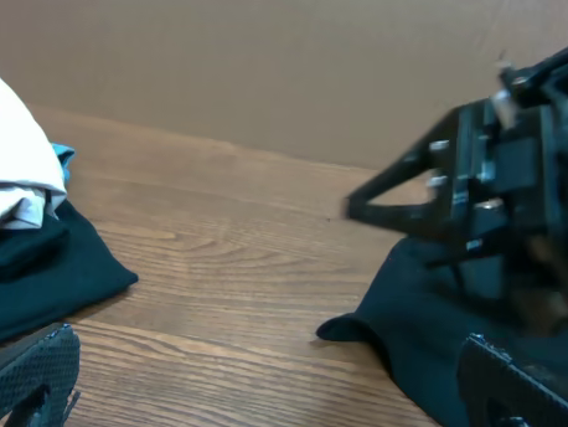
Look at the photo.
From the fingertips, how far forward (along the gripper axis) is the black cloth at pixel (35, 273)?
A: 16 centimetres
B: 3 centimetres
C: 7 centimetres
A
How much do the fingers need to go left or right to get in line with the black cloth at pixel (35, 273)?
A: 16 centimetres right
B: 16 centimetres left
B
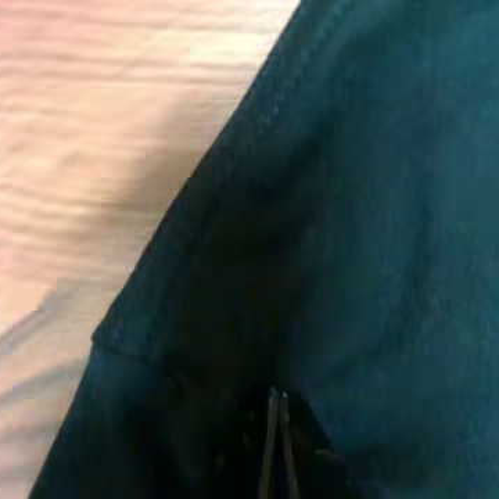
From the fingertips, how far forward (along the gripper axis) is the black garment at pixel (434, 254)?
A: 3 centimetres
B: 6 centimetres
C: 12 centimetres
A
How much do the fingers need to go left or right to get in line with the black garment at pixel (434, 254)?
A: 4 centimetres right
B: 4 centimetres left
A
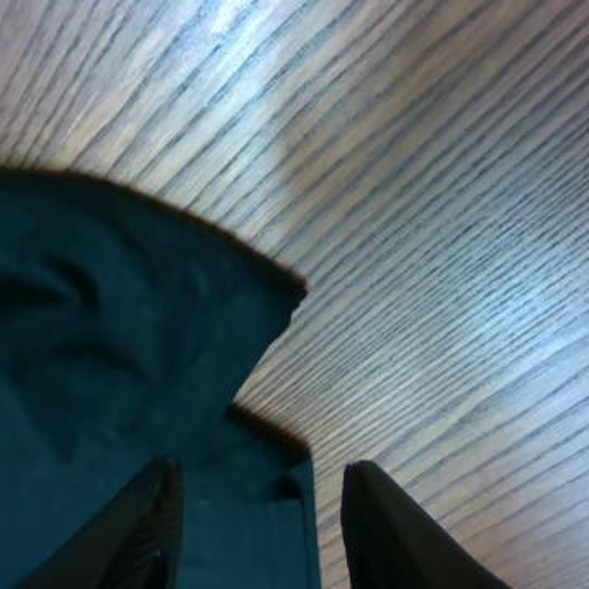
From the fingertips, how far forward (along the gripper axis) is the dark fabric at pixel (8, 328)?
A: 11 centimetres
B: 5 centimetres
A
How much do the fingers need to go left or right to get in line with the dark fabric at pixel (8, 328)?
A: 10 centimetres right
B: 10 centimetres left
B
